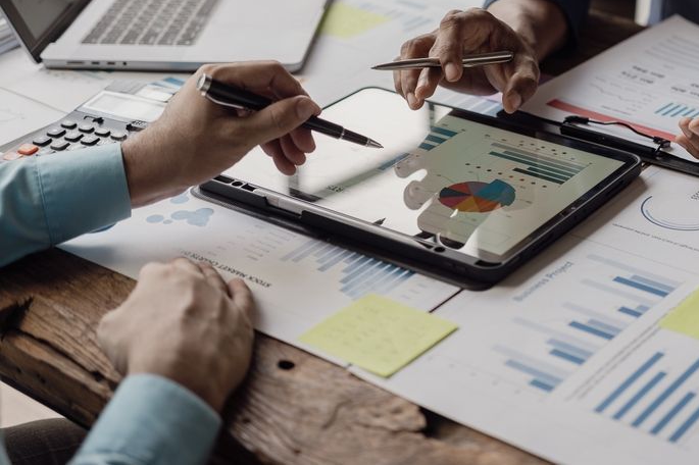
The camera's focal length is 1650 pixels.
How far from the camera would you say the laptop keyboard is? A rough figure will do. -> 5 feet
I'm wondering how far the black pen @ column 261, row 102 is from the clipboard @ column 626, row 144. A rough figure will do. -> 1 foot
farther from camera: the tablet @ column 434, row 186 or the printed chart document @ column 649, row 80? -> the printed chart document
Estimate the camera's range to the black pen @ column 261, row 102. A rough figure will do. -> 4 feet
camera to the yellow sticky note @ column 378, row 333 longer than camera to the clipboard? -> no
distance camera pixel column 197, row 1
A rough figure will do. -> 5 feet
Checking: how far is the laptop keyboard @ column 166, row 2 from the yellow sticky note @ column 378, row 333? A rough figure will do. -> 2 feet
